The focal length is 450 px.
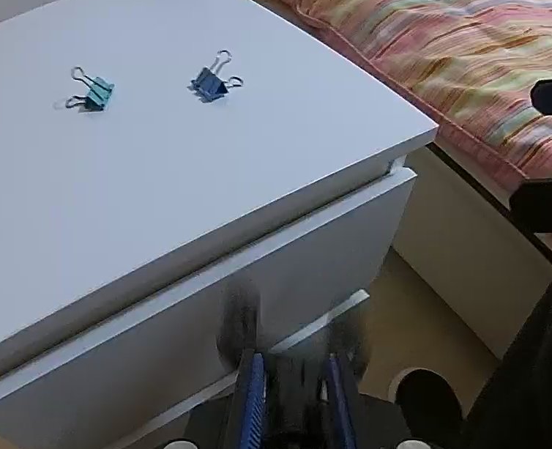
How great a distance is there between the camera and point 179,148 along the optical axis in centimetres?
26.0

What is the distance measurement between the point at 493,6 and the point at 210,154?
541mm

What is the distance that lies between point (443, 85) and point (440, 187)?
0.132m

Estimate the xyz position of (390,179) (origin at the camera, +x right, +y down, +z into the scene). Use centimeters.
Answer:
(8.3, -3.3, 31.9)

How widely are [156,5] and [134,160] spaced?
0.235 meters

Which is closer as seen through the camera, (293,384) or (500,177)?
(293,384)

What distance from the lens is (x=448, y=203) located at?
0.549m

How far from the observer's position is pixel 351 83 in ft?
1.029

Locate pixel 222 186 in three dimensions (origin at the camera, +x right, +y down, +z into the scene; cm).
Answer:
(-2.9, -2.1, 24.1)

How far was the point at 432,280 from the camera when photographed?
0.667 metres

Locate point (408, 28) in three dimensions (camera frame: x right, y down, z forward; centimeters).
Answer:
(17.1, -25.9, 53.5)

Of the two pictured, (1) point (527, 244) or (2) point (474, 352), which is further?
(2) point (474, 352)

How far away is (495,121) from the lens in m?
0.446

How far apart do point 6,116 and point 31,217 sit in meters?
0.115

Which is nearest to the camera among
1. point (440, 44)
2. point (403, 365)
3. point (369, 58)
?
point (440, 44)

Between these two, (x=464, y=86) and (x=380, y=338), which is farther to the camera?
(x=380, y=338)

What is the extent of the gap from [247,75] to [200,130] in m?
0.069

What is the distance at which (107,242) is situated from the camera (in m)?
0.214

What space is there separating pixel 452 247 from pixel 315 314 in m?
0.277

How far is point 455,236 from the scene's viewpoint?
1.864 feet

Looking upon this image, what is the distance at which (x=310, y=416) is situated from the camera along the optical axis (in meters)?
0.106

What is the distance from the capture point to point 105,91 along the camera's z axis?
0.287 m

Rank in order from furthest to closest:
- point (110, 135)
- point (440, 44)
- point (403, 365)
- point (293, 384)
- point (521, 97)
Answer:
1. point (403, 365)
2. point (440, 44)
3. point (521, 97)
4. point (110, 135)
5. point (293, 384)
